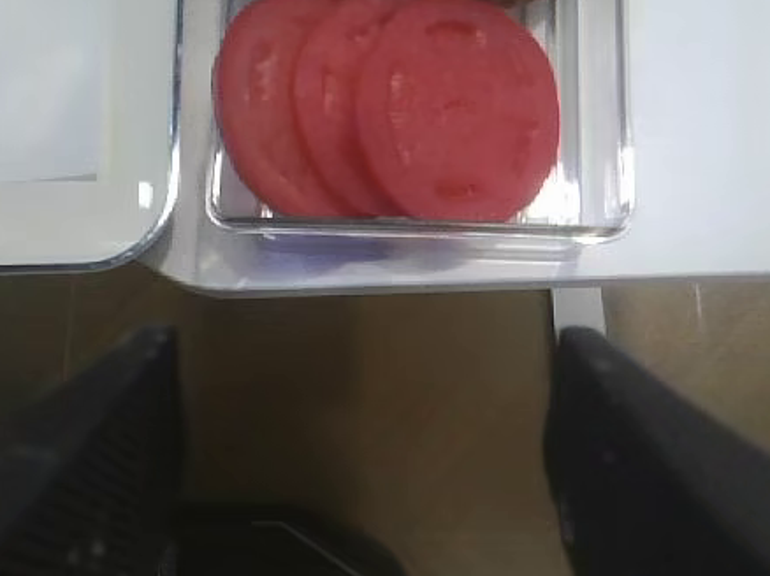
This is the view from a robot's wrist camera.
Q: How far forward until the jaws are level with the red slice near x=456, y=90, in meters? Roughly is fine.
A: 0.19 meters
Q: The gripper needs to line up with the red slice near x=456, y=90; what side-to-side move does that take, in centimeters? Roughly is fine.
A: Right 3 centimeters
